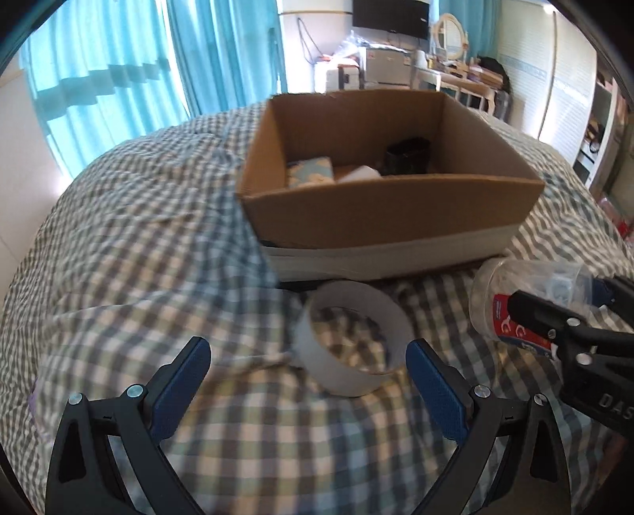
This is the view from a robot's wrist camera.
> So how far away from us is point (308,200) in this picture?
12.0cm.
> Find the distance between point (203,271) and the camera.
19.6cm.
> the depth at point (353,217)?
13.0cm.
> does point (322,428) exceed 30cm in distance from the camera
No.
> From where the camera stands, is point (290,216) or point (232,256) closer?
Point (290,216).
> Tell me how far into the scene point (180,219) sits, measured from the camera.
22.5cm.
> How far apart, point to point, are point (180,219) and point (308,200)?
17.1cm.
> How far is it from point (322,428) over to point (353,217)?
12.0cm.
